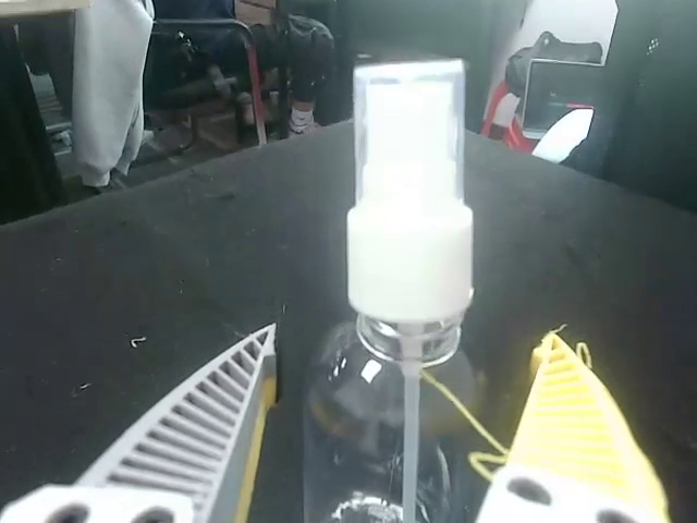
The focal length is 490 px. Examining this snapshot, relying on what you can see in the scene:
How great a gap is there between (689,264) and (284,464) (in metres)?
0.279

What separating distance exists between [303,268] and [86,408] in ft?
0.432

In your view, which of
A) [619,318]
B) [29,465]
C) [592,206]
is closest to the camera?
[29,465]

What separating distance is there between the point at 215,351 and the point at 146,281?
7.3cm

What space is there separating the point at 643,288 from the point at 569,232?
6.3cm

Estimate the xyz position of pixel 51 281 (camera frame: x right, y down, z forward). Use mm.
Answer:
(-162, 15, 283)

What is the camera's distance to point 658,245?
0.327 m

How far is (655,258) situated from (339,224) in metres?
0.202

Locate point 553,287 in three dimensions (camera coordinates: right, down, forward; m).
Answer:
(0.126, 0.019, 0.288)

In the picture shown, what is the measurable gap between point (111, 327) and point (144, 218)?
0.107m

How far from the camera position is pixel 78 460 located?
0.193m

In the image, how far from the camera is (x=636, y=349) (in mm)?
249

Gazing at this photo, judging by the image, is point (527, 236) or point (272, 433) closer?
point (272, 433)

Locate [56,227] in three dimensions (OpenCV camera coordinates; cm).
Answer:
(-18.5, -1.8, 32.9)

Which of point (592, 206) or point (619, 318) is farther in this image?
point (592, 206)

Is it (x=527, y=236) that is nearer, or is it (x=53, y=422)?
(x=53, y=422)

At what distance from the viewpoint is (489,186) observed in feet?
1.275

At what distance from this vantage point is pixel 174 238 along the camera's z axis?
317 millimetres

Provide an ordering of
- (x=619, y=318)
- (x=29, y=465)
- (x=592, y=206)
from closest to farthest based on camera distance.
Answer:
(x=29, y=465), (x=619, y=318), (x=592, y=206)

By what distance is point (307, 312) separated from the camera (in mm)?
262

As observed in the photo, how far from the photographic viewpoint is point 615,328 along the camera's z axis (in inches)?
10.27

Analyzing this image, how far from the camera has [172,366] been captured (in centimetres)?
23.1

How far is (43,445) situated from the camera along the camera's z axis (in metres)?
0.198
